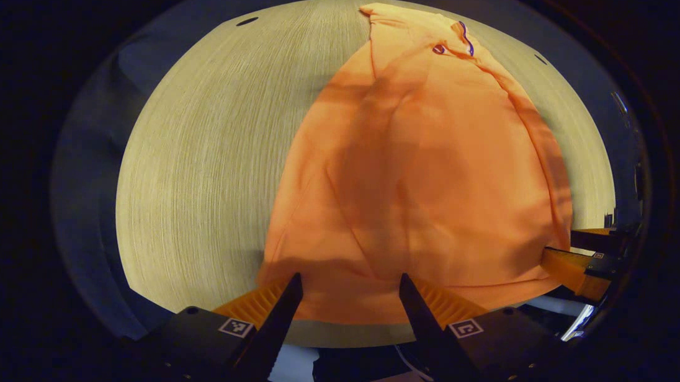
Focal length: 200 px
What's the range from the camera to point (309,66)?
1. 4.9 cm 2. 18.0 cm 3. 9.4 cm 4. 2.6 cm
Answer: 2
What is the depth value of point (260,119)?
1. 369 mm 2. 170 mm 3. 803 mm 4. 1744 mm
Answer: 2
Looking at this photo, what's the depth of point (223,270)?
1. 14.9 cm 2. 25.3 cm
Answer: 1
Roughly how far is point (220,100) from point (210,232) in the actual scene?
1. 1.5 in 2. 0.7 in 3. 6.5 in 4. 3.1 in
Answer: 3
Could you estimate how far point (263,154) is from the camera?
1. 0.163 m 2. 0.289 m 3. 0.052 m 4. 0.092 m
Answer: 1
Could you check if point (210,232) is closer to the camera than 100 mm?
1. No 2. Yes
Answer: 1
